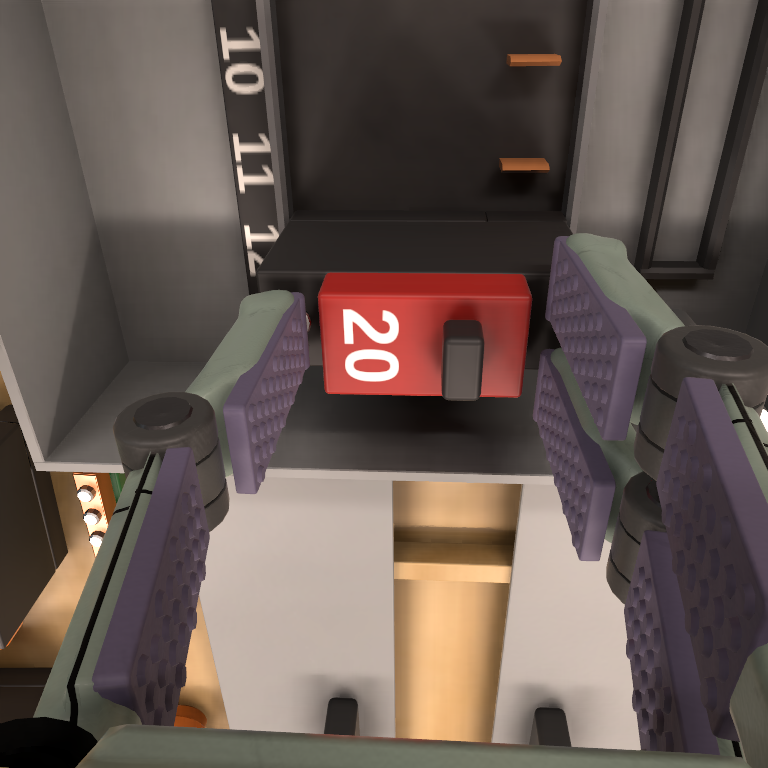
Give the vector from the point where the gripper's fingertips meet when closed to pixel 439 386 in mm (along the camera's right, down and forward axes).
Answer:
(4, 4, 12)

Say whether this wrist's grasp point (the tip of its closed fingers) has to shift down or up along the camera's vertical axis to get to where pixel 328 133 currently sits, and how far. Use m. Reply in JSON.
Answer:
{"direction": "up", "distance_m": 0.065}

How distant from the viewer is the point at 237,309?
21.2 centimetres

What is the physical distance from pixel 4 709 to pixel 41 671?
22 millimetres

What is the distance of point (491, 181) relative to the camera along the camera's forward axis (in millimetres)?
180

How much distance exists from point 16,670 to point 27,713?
0.097 feet

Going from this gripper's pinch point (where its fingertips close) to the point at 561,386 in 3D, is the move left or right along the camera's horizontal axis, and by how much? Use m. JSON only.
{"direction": "right", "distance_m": 0.028}

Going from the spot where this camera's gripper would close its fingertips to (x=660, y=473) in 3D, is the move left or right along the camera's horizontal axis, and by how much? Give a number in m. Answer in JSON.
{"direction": "right", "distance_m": 0.030}

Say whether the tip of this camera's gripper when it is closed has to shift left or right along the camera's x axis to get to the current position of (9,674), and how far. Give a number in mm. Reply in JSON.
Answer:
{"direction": "left", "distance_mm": 196}

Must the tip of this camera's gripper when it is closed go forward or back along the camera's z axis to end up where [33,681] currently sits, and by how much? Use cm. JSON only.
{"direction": "forward", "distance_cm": 18.9}

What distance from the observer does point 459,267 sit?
0.14 m

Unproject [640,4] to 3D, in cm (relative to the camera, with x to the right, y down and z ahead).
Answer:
(6.4, -9.5, 16.2)

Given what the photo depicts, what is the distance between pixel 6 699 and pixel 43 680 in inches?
0.66

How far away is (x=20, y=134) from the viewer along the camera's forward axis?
0.532 feet

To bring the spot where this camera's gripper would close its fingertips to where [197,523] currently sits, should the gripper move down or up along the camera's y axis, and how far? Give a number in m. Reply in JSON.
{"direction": "down", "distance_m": 0.023}

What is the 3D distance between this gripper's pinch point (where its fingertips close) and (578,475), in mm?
37

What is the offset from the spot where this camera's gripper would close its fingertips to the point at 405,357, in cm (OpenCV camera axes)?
(-0.3, -0.2, 0.8)

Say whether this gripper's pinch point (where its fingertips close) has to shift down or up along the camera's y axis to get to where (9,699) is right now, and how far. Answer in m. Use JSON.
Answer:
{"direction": "down", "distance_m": 0.155}

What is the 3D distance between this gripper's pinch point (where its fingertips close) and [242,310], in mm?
39

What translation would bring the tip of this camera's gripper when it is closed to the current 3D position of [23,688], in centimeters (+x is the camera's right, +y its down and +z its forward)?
(-18.4, 15.2, 18.6)
